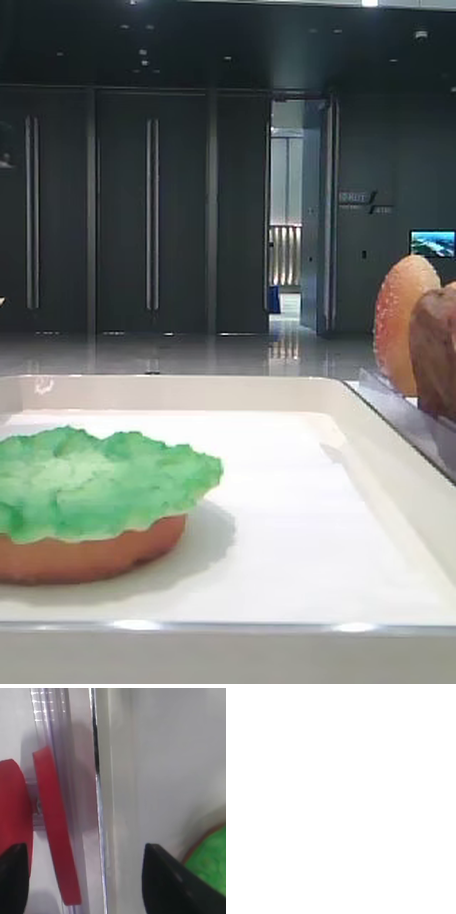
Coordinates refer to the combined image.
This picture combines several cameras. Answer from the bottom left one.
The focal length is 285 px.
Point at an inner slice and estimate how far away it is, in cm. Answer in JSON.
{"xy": [57, 831], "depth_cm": 11.2}
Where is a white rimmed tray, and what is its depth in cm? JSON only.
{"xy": [142, 749], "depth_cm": 18.1}
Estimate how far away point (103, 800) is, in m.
0.196
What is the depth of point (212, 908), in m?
0.072
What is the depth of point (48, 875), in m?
0.223
